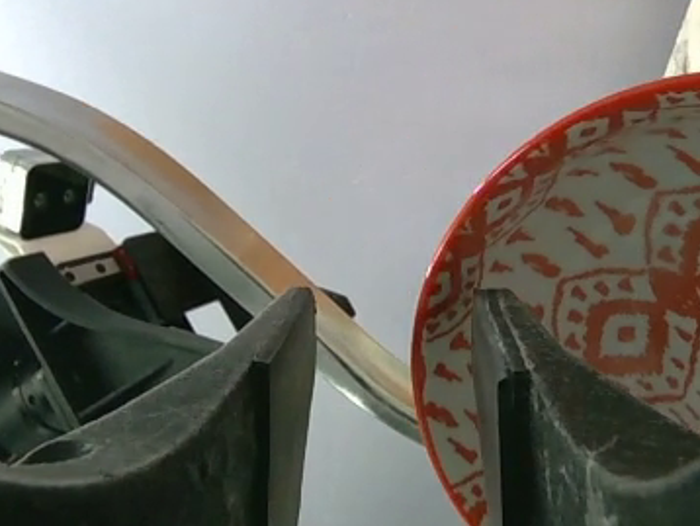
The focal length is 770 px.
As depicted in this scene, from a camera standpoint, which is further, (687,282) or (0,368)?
(0,368)

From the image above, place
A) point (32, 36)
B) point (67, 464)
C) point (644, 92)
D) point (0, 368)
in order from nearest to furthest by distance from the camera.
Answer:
point (67, 464) < point (644, 92) < point (0, 368) < point (32, 36)

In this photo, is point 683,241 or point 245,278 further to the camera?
point 245,278

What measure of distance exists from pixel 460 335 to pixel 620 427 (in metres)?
0.089

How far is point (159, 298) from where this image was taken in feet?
1.424

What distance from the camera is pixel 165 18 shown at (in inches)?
25.57

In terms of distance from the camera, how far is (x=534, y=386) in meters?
0.092

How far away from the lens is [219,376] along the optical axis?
0.101m

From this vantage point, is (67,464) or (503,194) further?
(503,194)

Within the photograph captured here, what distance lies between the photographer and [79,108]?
0.704 feet

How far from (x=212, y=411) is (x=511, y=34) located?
0.572 metres

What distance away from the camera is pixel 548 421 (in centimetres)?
8.2

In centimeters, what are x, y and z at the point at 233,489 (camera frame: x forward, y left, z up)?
(8.5, 1.2, -2.4)

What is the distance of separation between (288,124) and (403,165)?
0.106m

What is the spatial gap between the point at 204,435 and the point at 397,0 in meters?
0.579

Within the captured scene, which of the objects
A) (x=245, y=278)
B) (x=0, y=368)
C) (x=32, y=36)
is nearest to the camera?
(x=245, y=278)

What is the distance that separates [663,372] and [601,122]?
2.95 inches

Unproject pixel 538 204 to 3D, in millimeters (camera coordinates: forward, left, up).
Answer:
(157, -39, 12)

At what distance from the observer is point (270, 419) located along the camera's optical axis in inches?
4.03

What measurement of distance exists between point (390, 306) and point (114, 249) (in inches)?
13.22

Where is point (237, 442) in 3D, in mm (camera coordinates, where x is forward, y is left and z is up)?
(87, 12, -19)

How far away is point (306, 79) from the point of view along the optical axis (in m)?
0.650

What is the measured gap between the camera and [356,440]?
790 millimetres
